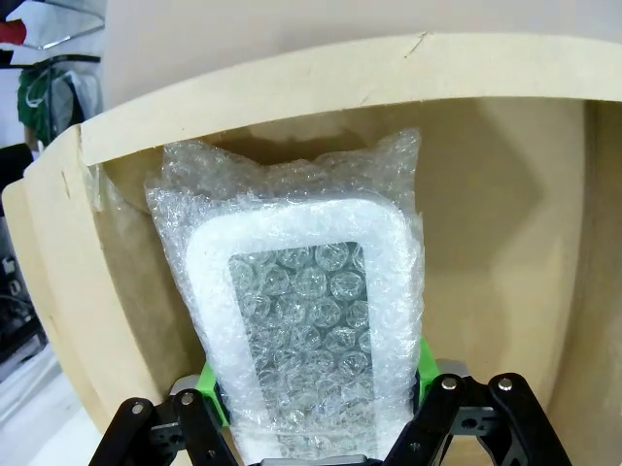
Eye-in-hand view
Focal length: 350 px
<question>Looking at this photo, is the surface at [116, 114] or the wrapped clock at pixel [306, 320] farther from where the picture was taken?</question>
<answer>the wrapped clock at pixel [306, 320]</answer>
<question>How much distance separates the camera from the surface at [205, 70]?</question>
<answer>approx. 15.6 cm</answer>
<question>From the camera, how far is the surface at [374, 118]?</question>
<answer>approx. 14.6 cm</answer>
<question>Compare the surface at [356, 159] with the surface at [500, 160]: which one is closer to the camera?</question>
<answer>the surface at [356, 159]</answer>
